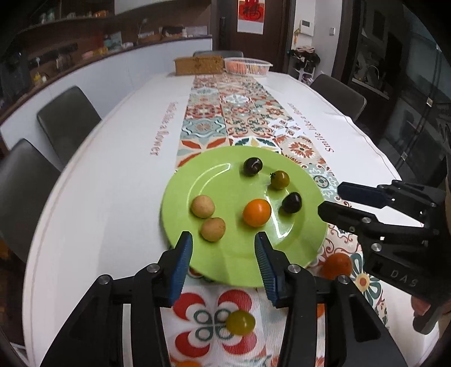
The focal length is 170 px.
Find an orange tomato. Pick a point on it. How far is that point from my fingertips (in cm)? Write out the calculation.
Where the fingertips would meet: at (223, 237), depth ≈ 13.1 cm
Orange tomato: at (256, 213), depth ≈ 19.7 cm
Ahead = object depth - fingertip depth = 19.7 - 13.1 = 6.6 cm
Right of the fingertips ≈ 3.8 cm
Down from the fingertips ≈ -1.0 cm
Total distance = √(ahead² + right² + down²) = √(6.6² + 3.8² + (-1.0)²) = 7.7 cm
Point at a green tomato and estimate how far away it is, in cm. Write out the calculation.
Location: (279, 179)
Opposite edges: (280, 170), (280, 190)
Size in the image = 190 - 170 = 20 px
Actual size ≈ 2.9 cm
Distance from the camera = focal length × actual size / size in the image = 170 × 2.9 / 20 = 24.6 cm
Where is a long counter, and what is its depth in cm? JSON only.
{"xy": [136, 63], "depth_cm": 129.6}
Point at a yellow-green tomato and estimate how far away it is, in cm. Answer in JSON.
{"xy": [240, 323], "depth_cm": 12.6}
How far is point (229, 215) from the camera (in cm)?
22.3
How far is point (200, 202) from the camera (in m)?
0.204
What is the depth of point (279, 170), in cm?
24.1
